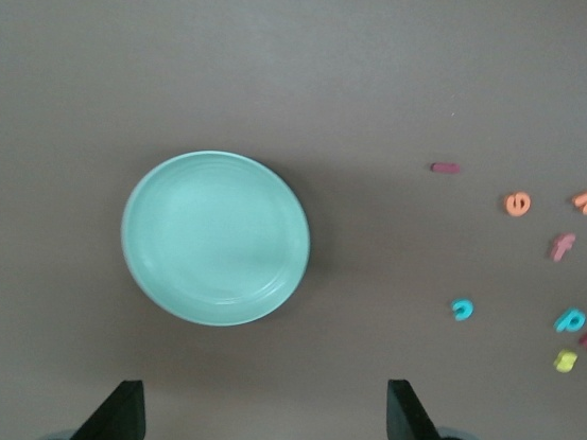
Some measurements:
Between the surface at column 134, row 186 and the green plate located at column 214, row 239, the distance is 10.3 cm.
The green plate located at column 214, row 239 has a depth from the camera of 45.6 cm.
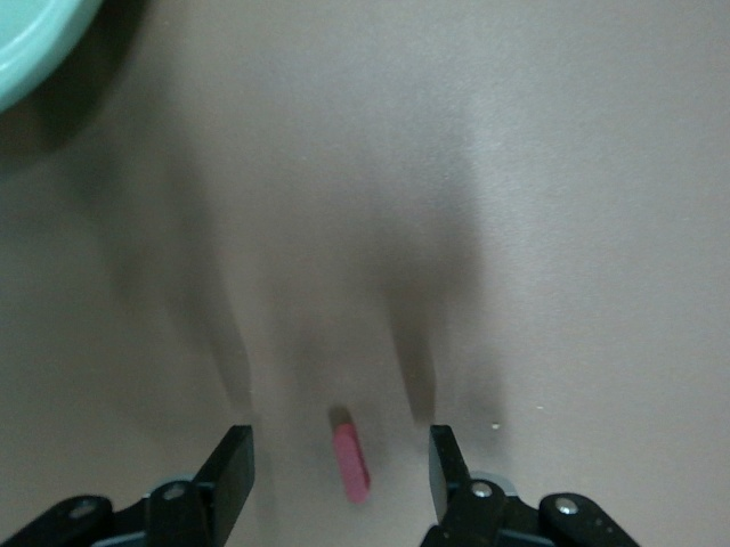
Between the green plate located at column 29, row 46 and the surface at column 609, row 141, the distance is 17.5 cm.
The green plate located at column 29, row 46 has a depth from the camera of 12.4 cm.
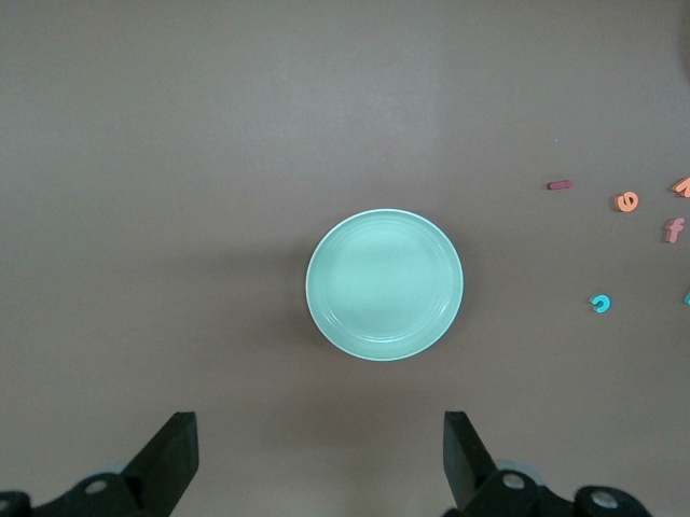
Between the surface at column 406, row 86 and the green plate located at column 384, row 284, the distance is 24.4 cm.
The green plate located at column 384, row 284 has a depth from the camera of 54.1 cm.
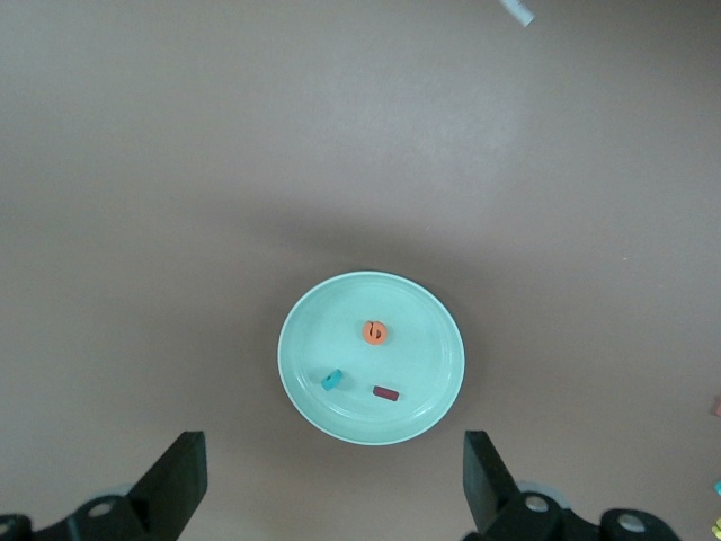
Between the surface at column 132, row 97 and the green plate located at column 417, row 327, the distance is 37.3 cm.
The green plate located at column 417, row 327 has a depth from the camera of 46.3 cm.
